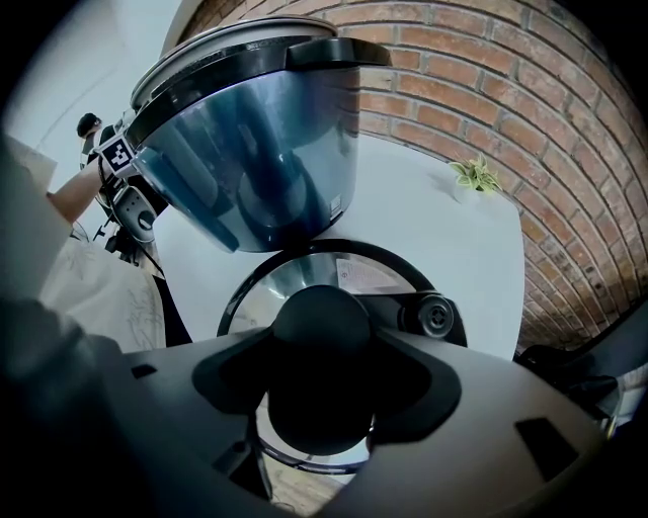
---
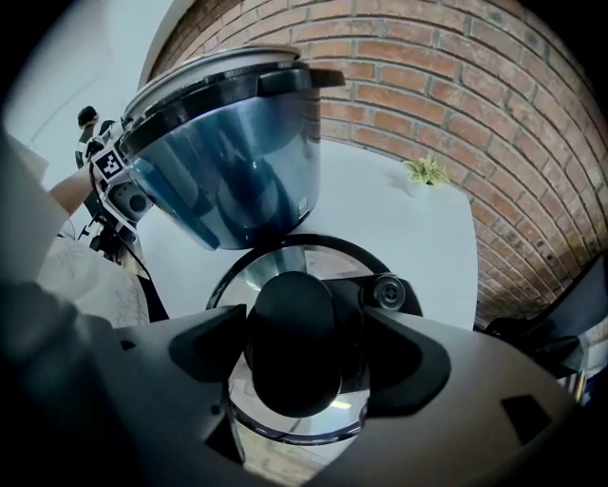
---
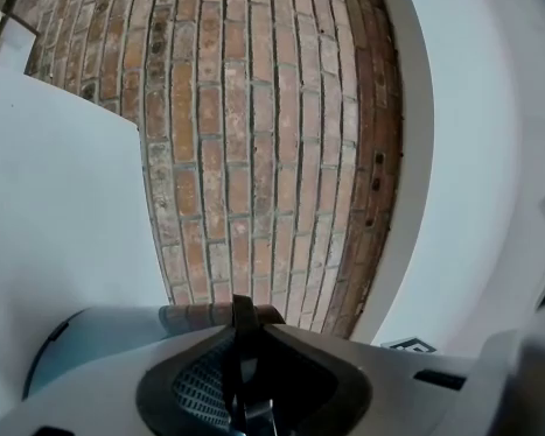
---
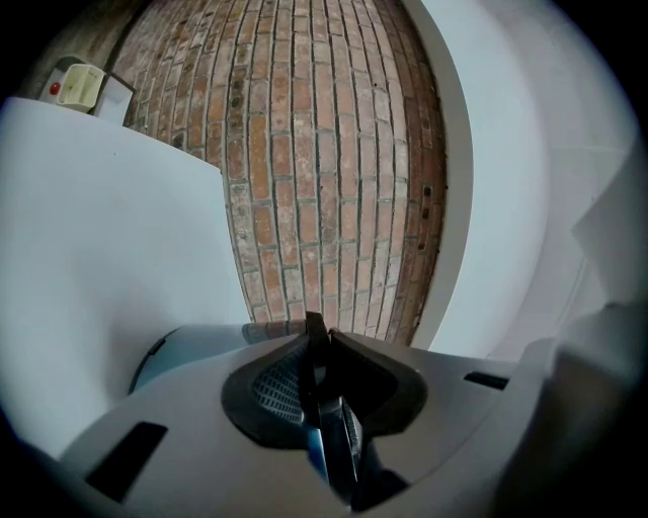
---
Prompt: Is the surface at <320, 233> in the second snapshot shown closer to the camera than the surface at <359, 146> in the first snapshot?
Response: Yes.

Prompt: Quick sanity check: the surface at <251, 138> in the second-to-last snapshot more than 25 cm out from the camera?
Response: Yes.

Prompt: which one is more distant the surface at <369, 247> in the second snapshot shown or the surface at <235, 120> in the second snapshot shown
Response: The surface at <369, 247> in the second snapshot shown.

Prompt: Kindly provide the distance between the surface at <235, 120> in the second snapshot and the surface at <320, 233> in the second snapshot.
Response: Around 17.4 cm.

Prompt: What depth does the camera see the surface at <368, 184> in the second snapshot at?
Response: Around 27.4 cm.

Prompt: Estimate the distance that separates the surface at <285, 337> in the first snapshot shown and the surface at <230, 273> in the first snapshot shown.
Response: Around 15.5 cm.

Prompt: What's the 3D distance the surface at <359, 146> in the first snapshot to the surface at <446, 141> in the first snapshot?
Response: Around 20.7 cm.

